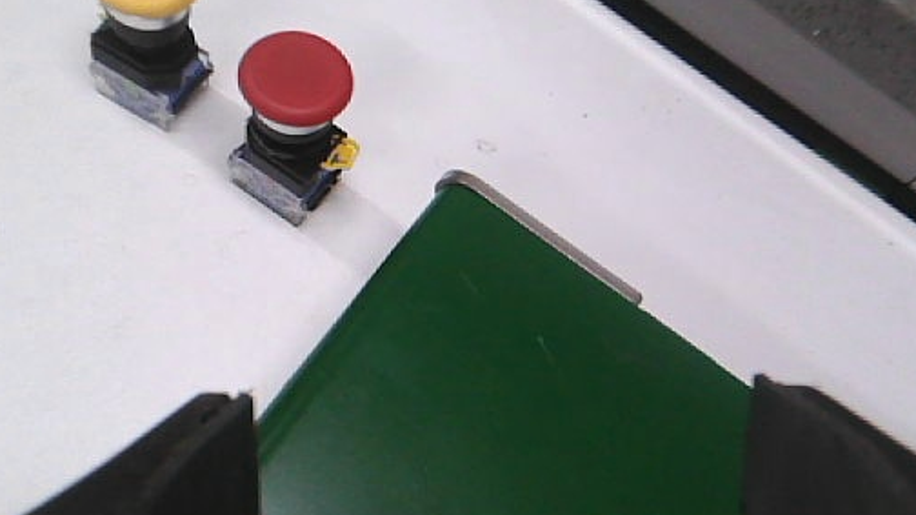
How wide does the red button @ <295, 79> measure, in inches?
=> 1.4
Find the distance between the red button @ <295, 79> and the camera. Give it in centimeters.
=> 29.9
